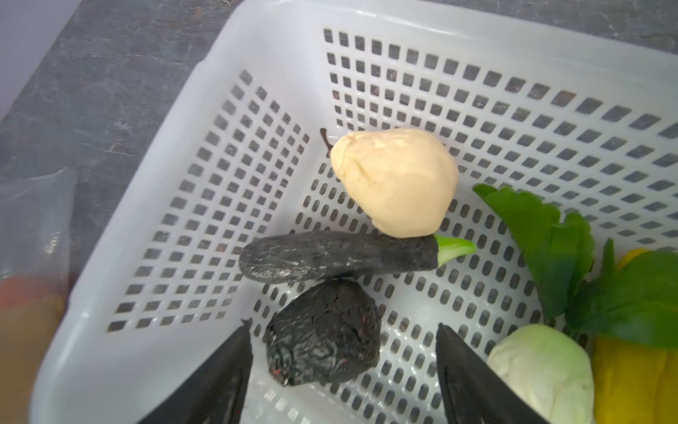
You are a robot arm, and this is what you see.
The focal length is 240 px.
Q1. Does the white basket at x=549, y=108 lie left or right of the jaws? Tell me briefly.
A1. My answer: right.

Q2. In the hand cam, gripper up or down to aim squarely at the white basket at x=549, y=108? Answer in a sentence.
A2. The gripper should go up.

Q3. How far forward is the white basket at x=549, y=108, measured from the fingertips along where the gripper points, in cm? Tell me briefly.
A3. About 6.6 centimeters.

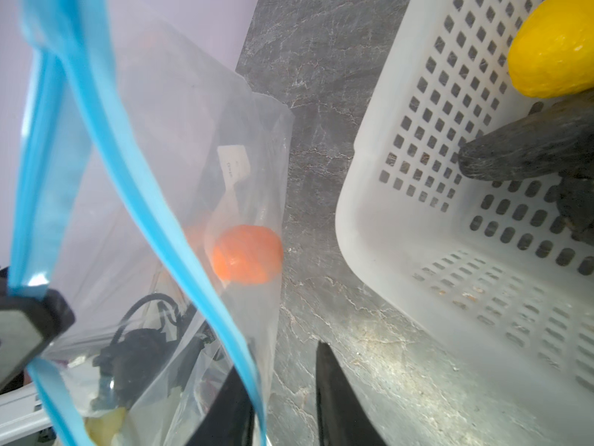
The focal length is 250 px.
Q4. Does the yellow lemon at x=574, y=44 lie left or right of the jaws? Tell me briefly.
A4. My answer: right.

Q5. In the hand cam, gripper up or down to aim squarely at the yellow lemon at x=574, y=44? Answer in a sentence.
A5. The gripper should go up.

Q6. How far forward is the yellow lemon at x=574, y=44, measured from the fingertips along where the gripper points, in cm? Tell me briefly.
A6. About 8.8 centimeters.

